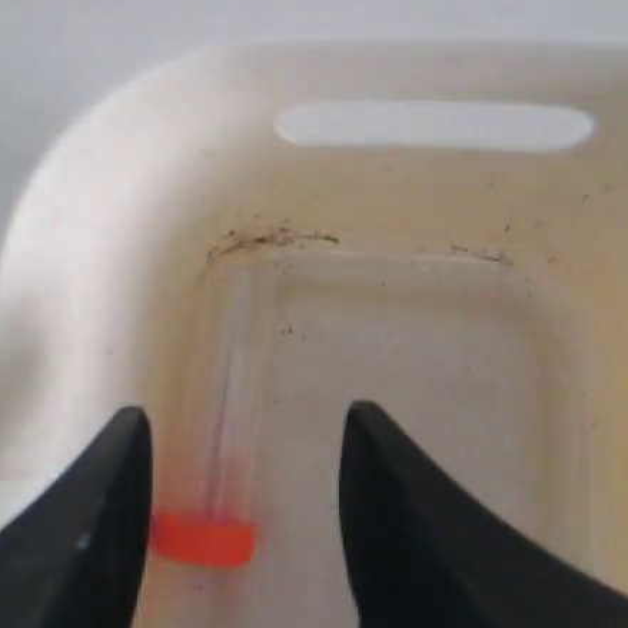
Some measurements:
Prompt: How deep is the orange-capped tube at (x=219, y=448) relative to the fingertips, in the gripper's pointing direction in centimeters? Round it.
Response: 12 cm

Prompt: Verify: TCP axis passes within 3 cm of the orange-capped tube at (x=219, y=448). (yes/no)
Response: no

